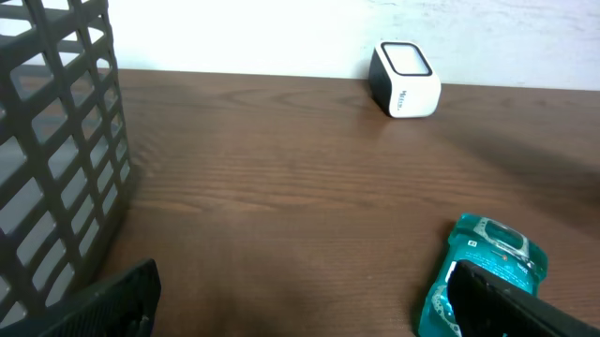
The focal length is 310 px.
Are the gripper fingertips closer than 400 millimetres to the teal pack? Return a boolean. -> True
